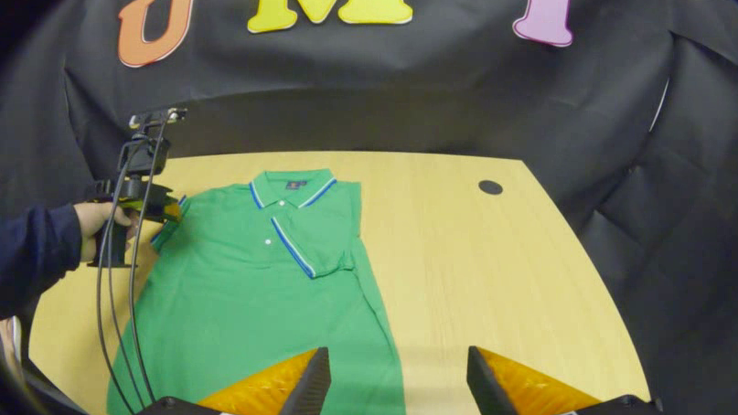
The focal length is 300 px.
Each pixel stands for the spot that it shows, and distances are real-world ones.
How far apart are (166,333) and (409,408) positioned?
33.3 cm

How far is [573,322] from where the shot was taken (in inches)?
11.92

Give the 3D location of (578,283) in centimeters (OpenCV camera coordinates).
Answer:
(32.6, 13.1, 35.7)

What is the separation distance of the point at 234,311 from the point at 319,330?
0.123 metres

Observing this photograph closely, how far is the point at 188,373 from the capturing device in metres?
0.252

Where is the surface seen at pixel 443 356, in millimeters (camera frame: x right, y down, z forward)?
(82, 194, 289)

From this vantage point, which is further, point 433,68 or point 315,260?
point 433,68

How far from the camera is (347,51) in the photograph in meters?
0.525

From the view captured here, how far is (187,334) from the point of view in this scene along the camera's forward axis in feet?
0.983

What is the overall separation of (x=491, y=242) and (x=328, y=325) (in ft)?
0.969

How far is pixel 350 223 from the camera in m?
0.488

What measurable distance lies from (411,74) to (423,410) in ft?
2.132

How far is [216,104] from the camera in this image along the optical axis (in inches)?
24.44

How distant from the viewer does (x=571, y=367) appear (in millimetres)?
247

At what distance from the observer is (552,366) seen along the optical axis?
25.4 centimetres

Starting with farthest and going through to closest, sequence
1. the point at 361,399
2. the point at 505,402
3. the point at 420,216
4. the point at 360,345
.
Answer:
1. the point at 420,216
2. the point at 360,345
3. the point at 361,399
4. the point at 505,402

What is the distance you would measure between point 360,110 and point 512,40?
0.382 meters

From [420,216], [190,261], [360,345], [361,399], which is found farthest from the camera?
[420,216]

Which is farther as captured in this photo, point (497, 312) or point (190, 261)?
point (190, 261)

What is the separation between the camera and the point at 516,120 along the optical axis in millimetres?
612

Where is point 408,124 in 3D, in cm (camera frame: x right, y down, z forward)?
(8.8, -22.1, 65.5)

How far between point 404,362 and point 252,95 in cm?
67.1
